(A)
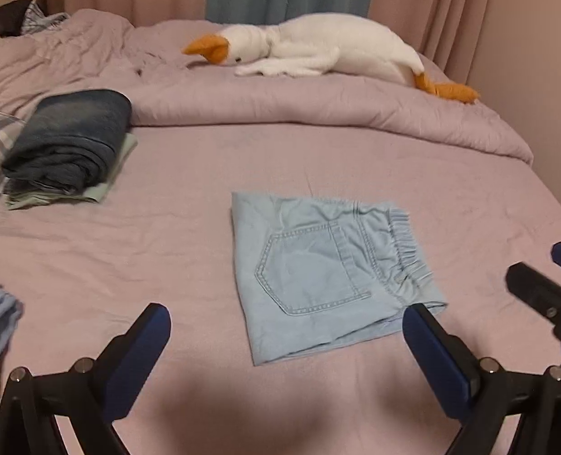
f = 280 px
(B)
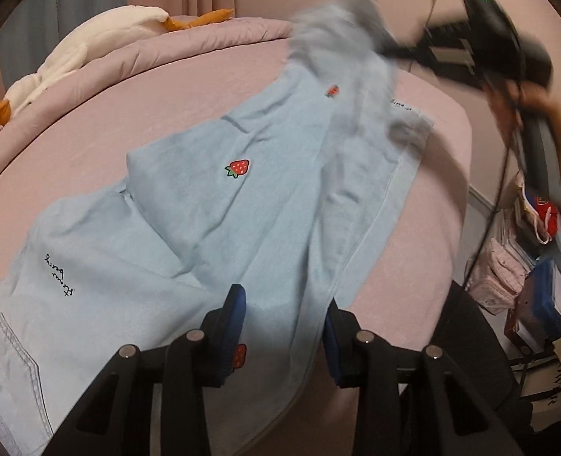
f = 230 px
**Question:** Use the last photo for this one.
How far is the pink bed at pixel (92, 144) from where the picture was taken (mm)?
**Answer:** Approximately 224 mm.

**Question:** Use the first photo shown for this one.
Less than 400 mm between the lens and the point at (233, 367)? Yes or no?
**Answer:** yes

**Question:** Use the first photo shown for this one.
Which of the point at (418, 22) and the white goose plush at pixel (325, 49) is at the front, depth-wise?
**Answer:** The nearer one is the white goose plush at pixel (325, 49).

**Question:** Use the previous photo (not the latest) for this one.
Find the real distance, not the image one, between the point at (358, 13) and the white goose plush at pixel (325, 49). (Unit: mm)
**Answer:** About 745 mm apart.

